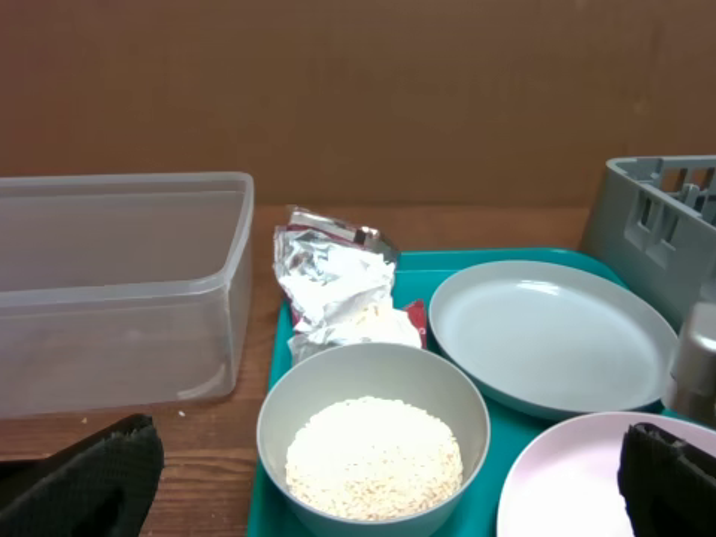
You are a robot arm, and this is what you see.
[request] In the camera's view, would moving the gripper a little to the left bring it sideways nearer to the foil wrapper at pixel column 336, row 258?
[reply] Yes.
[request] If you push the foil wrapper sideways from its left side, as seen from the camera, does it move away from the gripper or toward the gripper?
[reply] Toward the gripper.
